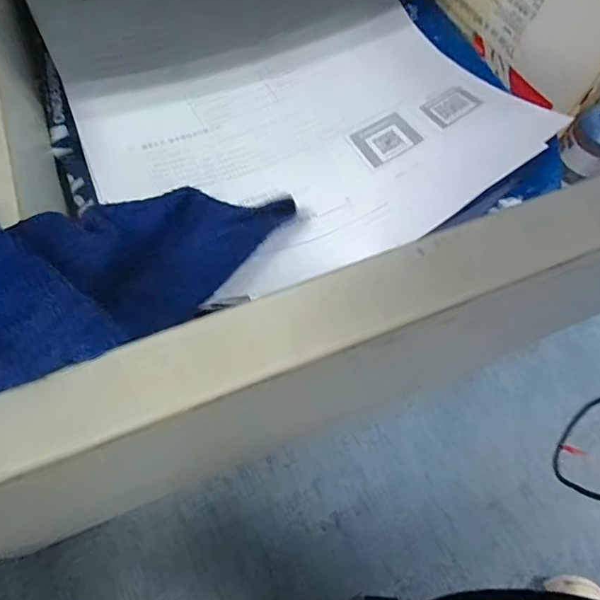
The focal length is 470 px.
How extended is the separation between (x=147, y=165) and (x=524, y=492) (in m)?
0.642

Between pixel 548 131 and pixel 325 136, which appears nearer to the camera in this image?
pixel 548 131

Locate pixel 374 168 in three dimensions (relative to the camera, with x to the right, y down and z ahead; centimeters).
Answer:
(4.1, -7.2, 25.4)

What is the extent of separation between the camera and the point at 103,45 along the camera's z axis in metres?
0.277

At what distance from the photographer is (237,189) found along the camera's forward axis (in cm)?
24.3

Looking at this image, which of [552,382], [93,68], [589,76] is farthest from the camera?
[552,382]

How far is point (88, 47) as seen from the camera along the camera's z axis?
0.900 ft

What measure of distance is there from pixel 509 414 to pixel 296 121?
0.583 m

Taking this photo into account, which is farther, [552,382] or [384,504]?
[552,382]

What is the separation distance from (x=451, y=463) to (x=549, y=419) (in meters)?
0.160

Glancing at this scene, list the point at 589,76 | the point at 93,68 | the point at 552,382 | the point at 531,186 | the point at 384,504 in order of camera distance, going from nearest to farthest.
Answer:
the point at 531,186, the point at 589,76, the point at 93,68, the point at 384,504, the point at 552,382

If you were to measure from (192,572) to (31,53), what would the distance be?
0.579 m

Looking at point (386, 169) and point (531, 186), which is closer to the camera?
point (531, 186)

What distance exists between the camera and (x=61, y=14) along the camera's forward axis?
279 millimetres

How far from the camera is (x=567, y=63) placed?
0.240 metres

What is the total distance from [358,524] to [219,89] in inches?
21.50

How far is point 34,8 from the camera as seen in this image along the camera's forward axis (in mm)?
274

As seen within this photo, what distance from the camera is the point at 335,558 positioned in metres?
0.594

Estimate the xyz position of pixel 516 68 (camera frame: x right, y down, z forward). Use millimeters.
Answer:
(124, -134, 267)

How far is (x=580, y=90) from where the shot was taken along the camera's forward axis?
24.1 cm

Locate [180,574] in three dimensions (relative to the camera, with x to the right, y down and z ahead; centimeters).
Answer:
(-14.7, 33.4, 58.9)

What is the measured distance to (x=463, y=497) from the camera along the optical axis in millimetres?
640

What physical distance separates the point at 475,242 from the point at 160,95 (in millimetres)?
228
